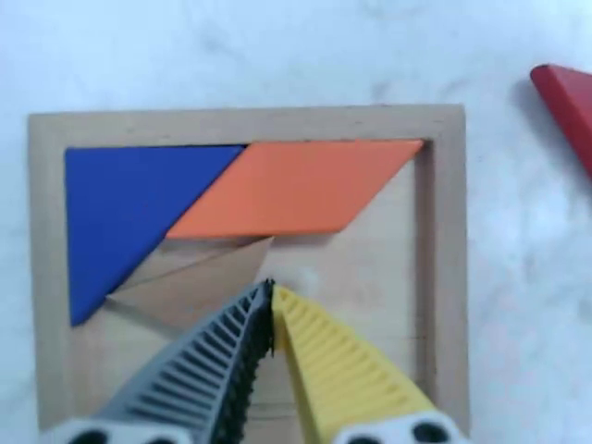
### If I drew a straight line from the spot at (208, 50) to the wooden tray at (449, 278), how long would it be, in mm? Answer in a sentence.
The Euclidean distance from the spot at (208, 50) to the wooden tray at (449, 278) measures 96 mm.

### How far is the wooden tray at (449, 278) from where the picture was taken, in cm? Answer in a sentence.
The estimated depth of the wooden tray at (449, 278) from the camera is 12.0 cm.

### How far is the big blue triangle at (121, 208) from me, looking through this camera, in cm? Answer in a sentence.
The big blue triangle at (121, 208) has a depth from the camera of 11.3 cm.

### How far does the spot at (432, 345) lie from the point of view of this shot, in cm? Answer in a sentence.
The spot at (432, 345) is at a depth of 12.1 cm.

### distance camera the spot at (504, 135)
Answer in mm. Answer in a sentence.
Relative to the camera, the spot at (504, 135) sits at a depth of 127 mm.

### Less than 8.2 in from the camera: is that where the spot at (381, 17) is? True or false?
true

